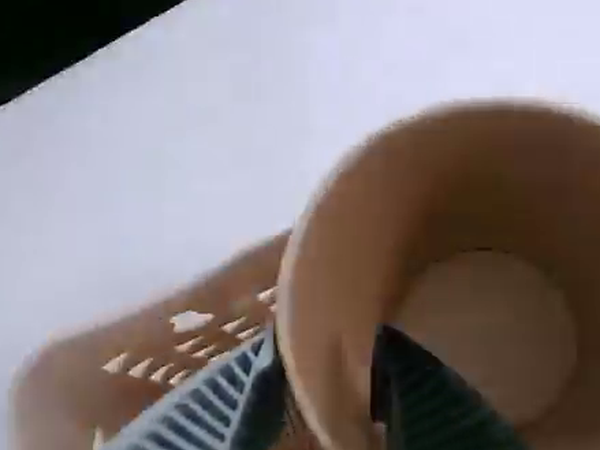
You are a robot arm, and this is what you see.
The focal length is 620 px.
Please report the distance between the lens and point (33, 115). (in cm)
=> 35.1 cm.
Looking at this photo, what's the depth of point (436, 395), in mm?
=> 106 mm.
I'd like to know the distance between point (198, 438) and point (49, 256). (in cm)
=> 25.6 cm.
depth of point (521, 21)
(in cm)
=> 31.0 cm.
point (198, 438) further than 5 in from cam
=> Nope.
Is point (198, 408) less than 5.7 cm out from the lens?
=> Nope.
